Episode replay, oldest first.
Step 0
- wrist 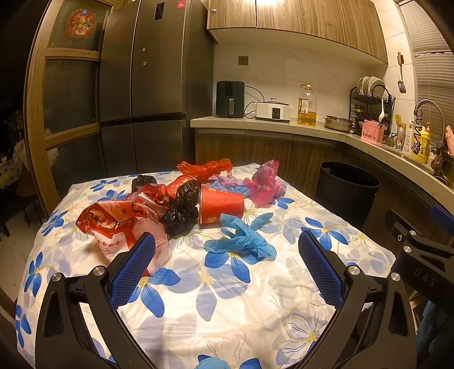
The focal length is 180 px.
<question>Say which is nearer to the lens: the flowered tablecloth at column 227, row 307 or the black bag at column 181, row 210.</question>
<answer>The nearer one is the flowered tablecloth.</answer>
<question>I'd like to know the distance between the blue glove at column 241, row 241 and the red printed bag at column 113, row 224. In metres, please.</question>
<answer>0.201 m</answer>
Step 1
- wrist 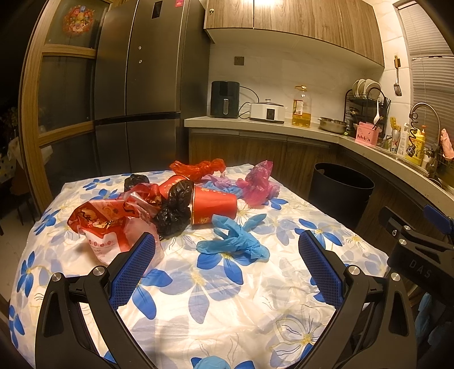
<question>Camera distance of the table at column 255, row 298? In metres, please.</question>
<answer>0.199 m or so.</answer>
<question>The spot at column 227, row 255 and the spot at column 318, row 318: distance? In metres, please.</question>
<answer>They're about 0.177 m apart.</answer>
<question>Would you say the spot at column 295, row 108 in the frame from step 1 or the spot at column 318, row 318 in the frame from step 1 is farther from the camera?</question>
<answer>I think the spot at column 295, row 108 in the frame from step 1.</answer>
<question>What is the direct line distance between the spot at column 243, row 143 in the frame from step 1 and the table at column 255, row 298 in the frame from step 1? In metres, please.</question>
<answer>I'd say 0.944 m.</answer>
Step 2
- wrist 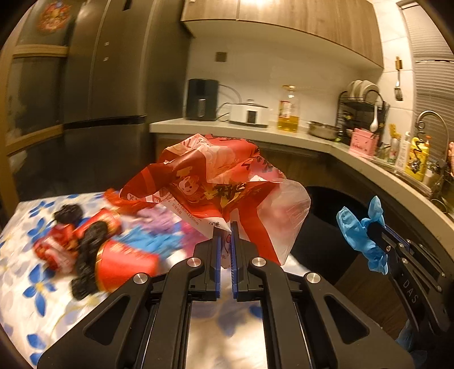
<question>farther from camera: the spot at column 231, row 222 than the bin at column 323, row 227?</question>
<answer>no</answer>
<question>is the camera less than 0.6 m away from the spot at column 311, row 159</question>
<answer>no</answer>
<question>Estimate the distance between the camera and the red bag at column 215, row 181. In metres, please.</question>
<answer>Looks like 0.117 m.</answer>
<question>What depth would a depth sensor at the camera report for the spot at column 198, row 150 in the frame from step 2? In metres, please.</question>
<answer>The depth is 0.119 m.</answer>
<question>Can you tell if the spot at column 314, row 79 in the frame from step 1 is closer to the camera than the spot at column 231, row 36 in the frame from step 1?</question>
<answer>no</answer>
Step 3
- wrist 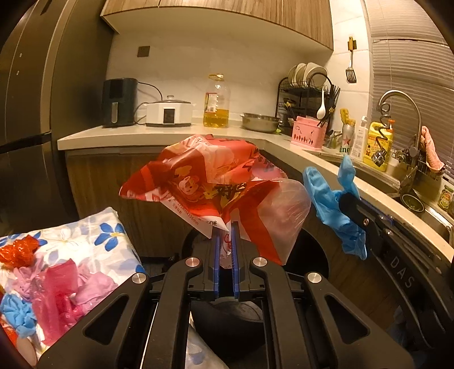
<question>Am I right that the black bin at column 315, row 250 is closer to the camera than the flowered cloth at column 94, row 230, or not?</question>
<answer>yes</answer>
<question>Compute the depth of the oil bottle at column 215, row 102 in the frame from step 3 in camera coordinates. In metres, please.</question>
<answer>Roughly 0.953 m from the viewpoint.</answer>
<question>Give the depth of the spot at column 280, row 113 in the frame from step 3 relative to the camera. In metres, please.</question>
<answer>The depth is 1.271 m.</answer>
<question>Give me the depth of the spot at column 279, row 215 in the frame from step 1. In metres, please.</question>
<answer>Its depth is about 0.383 m.</answer>
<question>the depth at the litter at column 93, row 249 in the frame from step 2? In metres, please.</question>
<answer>I'd estimate 0.174 m.</answer>
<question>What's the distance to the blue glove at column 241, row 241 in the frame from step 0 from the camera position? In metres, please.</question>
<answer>It's roughly 0.268 m from the lens.</answer>
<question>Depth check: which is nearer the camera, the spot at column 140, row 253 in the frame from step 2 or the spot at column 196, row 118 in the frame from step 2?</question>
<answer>The spot at column 140, row 253 in the frame from step 2 is nearer the lens.</answer>
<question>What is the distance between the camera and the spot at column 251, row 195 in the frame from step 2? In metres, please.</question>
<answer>0.123 m or so.</answer>
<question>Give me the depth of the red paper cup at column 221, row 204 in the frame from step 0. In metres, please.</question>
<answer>Around 0.326 m.</answer>
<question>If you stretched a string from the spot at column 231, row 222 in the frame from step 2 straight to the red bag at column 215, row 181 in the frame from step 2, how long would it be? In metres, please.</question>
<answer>Around 0.029 m.</answer>
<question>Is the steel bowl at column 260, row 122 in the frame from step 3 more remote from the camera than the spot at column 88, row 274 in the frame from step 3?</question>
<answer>yes</answer>
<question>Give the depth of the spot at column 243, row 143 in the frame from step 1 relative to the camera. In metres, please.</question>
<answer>I'd say 1.048 m.</answer>
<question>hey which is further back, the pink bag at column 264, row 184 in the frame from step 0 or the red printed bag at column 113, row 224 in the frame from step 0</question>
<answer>It would be the pink bag.</answer>
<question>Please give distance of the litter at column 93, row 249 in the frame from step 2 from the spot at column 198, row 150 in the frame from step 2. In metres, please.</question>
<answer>About 0.202 m, straight-line.</answer>
